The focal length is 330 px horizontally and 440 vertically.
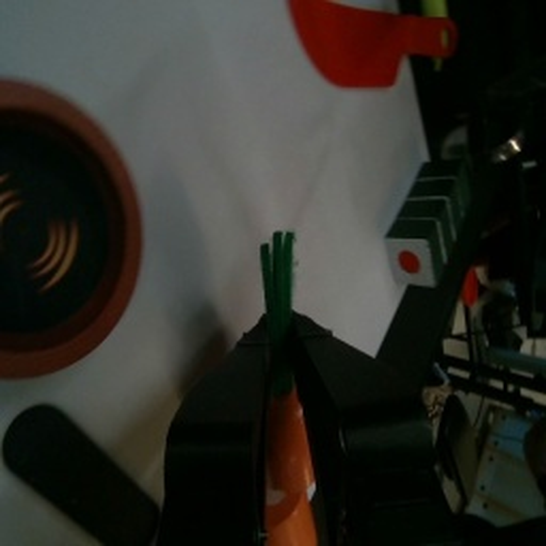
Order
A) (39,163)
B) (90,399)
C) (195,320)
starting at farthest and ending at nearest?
(195,320), (90,399), (39,163)

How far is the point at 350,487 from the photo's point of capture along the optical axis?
7.1 centimetres

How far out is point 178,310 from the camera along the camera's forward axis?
16.5 cm

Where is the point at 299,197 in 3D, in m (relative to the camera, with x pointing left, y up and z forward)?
(-0.021, 0.038, 0.215)

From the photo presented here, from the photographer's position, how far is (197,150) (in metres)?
0.166

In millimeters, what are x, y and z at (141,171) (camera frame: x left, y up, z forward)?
(56, 35, 149)

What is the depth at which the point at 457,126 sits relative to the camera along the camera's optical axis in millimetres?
336

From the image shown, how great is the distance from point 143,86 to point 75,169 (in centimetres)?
4.7

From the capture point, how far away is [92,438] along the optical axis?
143mm

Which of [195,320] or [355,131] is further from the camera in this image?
[355,131]

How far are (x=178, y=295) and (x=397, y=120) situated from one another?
227 millimetres

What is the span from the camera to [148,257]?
0.503 feet

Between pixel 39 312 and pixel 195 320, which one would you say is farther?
pixel 195 320

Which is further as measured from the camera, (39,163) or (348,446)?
(39,163)

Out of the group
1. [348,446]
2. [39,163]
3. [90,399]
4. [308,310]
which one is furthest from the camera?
[308,310]

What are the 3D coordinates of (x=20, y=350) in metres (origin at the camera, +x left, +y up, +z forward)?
(0.075, -0.017, 0.100)

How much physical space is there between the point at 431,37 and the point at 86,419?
33.7cm

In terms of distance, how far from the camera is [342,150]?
0.788 feet

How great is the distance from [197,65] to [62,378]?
0.123m

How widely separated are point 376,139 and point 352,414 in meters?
0.231

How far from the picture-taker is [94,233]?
124 mm

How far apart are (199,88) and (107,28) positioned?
43mm

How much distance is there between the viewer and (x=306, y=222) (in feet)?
0.723
